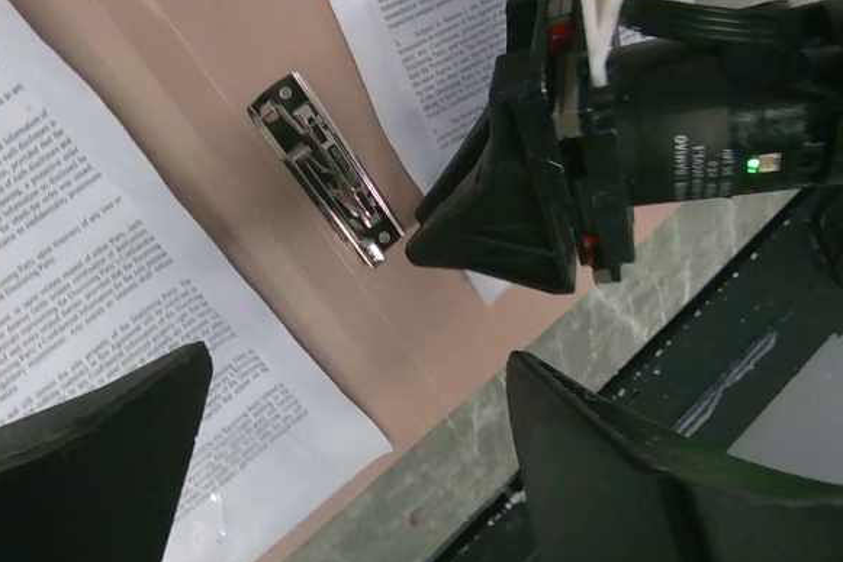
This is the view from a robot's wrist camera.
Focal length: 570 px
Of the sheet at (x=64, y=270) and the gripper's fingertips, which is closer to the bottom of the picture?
The gripper's fingertips are nearer the bottom of the picture than the sheet at (x=64, y=270).
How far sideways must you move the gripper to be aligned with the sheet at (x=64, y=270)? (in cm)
That's 13.5 centimeters to the left.
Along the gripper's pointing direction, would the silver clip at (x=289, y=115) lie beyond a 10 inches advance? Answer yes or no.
No
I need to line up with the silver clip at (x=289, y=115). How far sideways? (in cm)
From here, 3.8 centimeters to the left.
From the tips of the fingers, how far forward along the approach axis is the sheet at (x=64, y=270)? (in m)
Something like 0.085 meters.
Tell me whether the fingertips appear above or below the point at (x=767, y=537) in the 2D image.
In the 2D image, the fingertips are above the point at (x=767, y=537).
